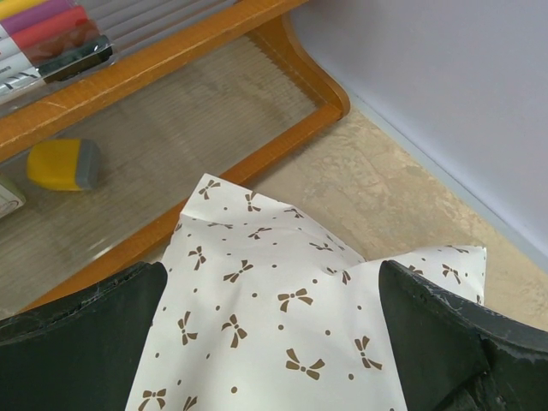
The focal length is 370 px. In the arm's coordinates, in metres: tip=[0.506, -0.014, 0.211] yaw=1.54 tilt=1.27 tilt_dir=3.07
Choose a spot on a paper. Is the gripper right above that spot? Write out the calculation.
Paper: at (269, 338)
Where the gripper would land: (258, 291)
Error right in the picture ≈ 0.005 m
Error up in the picture ≈ -0.024 m
Picture right, in the arm's axes = (cos(yaw), sin(yaw)) = (cos(1.54), sin(1.54)) = (0.031, 1.000)
Picture up, in the arm's axes = (-sin(yaw), cos(yaw)) = (-1.000, 0.031)
Move = error right × picture right + error up × picture up = 0.005 × (0.031, 1.000) + (-0.024) × (-1.000, 0.031) = (0.024, 0.004) m
Target = tip + move = (0.506, -0.014) + (0.024, 0.004) = (0.530, -0.010) m
Distance to move = √(0.024² + 0.004²) = 0.024 m
Lined up (within 0.02 m)? 0.024 ≥ 0.02, so no
